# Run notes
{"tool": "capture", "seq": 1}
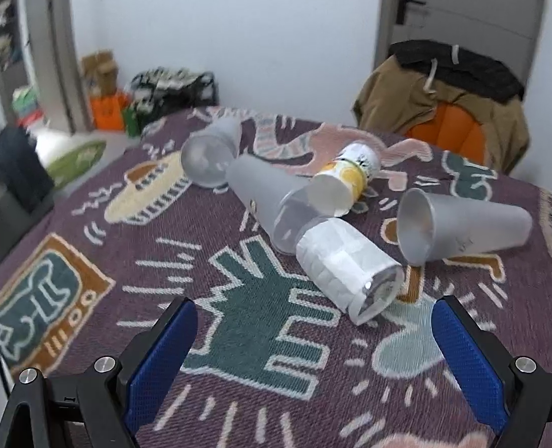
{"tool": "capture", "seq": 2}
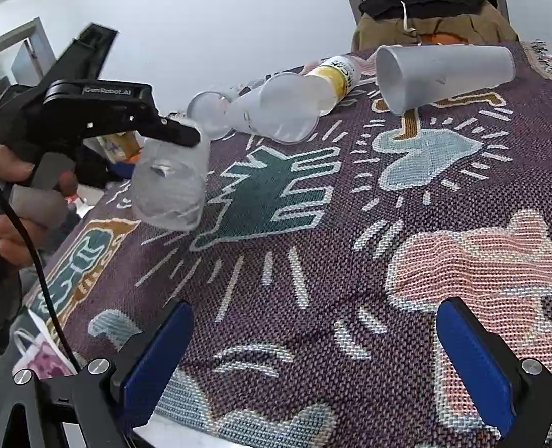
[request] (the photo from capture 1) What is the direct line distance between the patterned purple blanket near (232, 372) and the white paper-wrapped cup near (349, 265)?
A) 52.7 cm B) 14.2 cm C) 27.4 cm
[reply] B
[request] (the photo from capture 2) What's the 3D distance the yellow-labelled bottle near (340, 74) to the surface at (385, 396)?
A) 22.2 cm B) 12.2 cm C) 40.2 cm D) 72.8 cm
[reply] C
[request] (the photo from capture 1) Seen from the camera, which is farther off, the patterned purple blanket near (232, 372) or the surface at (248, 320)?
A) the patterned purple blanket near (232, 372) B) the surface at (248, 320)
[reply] B
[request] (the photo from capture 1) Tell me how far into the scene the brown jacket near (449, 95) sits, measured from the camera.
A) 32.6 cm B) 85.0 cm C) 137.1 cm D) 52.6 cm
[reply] B
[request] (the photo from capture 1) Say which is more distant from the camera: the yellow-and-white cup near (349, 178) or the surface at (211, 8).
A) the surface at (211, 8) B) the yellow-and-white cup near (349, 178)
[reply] A
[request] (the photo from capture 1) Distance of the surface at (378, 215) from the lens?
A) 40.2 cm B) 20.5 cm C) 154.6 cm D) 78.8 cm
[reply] A
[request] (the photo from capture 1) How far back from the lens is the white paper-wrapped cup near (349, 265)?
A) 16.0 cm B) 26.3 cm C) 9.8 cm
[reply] B
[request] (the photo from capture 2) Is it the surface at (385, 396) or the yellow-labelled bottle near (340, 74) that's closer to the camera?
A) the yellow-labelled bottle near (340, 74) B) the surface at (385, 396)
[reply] B
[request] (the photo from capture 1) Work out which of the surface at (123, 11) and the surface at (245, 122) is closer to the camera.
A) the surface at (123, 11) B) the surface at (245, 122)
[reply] B
